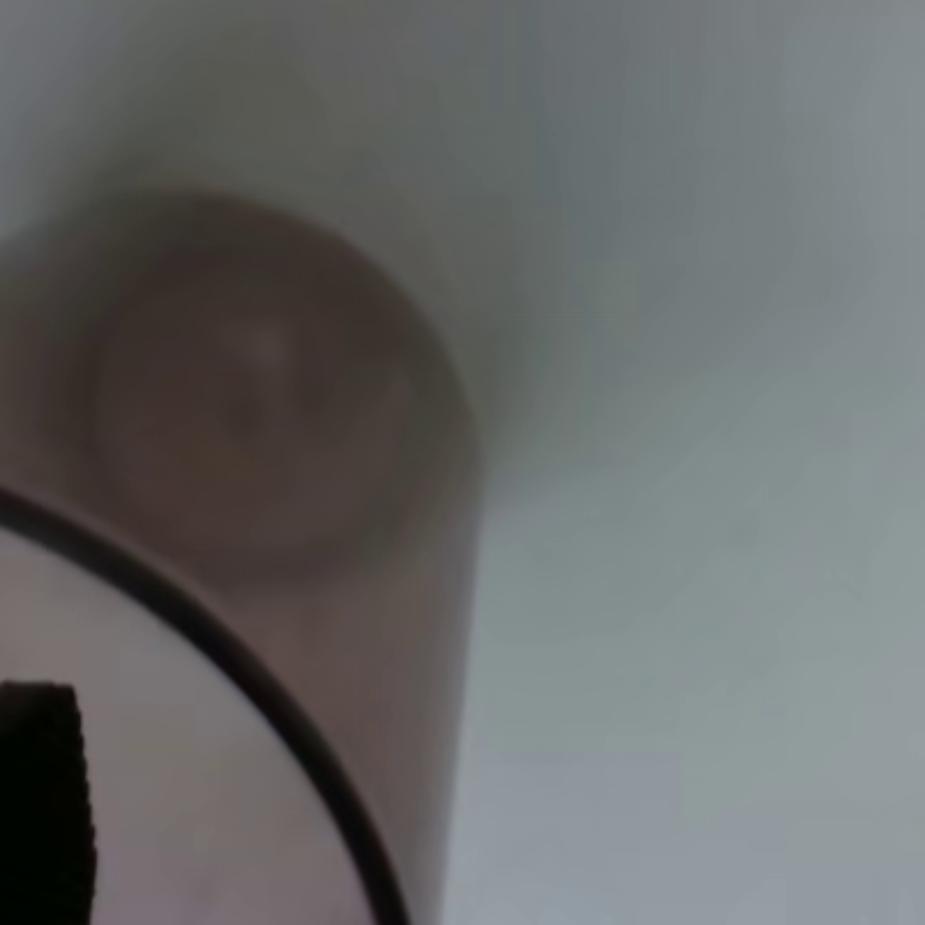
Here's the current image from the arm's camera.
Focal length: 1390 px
[request] How far does the hand have to reach forward to get level with the mauve cup at (174, 393)? Use metres. Just the number.
[reply] 0.040
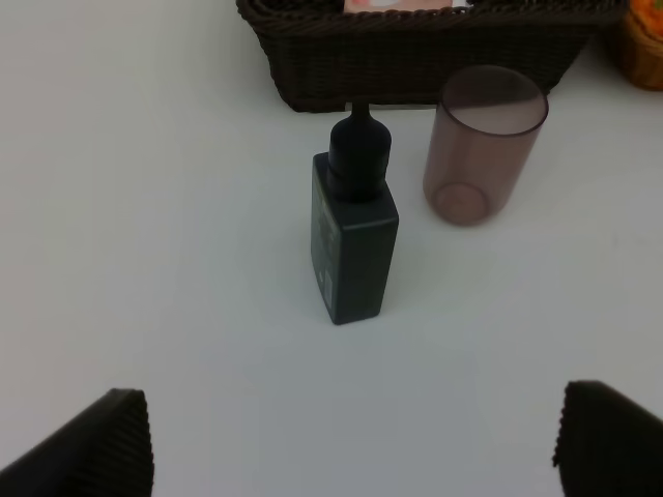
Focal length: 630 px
[request] How far does the hand have to reach forward to get level with the mauve cup at (491, 114)? Use metres. Just the number.
[reply] 0.313
